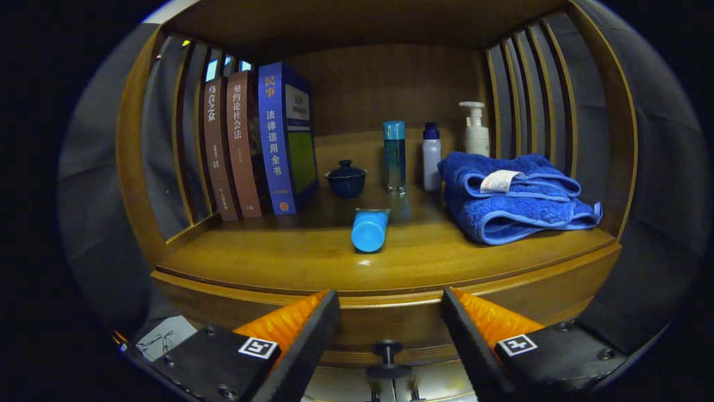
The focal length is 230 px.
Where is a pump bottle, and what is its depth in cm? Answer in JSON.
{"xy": [475, 128], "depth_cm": 36.8}
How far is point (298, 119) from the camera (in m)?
0.35
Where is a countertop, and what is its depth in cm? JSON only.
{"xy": [286, 260], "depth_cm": 19.1}
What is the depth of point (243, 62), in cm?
31.3
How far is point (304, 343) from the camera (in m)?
0.07
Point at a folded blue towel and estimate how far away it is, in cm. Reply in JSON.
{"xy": [515, 197], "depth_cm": 19.8}
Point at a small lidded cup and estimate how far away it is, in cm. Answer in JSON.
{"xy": [346, 178], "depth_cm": 36.0}
